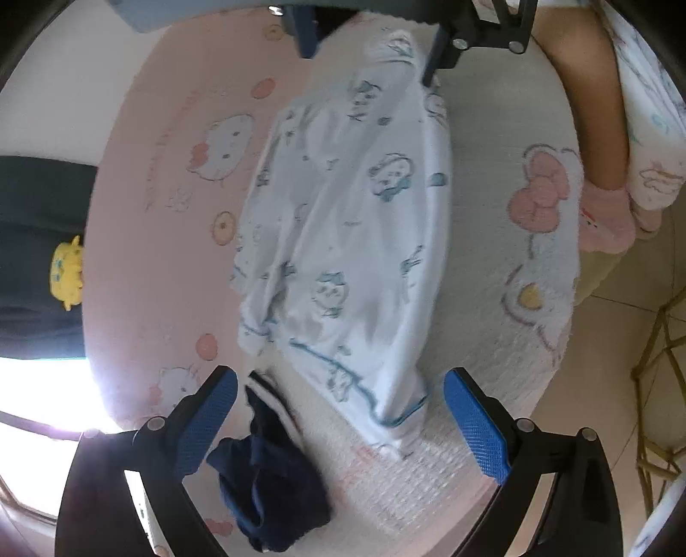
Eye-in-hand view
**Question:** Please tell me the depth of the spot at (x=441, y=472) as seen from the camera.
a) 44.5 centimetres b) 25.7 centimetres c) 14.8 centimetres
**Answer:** c) 14.8 centimetres

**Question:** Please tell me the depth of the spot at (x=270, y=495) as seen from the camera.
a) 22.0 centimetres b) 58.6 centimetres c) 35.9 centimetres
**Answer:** a) 22.0 centimetres

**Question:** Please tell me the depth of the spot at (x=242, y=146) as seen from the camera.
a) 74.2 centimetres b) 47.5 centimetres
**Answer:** b) 47.5 centimetres

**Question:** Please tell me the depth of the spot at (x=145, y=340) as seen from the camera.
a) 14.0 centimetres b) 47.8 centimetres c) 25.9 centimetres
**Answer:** b) 47.8 centimetres

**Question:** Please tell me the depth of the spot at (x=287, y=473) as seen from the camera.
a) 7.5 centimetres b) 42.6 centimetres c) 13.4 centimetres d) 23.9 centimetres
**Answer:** d) 23.9 centimetres

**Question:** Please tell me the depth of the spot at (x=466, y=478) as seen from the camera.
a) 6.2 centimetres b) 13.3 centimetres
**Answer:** b) 13.3 centimetres

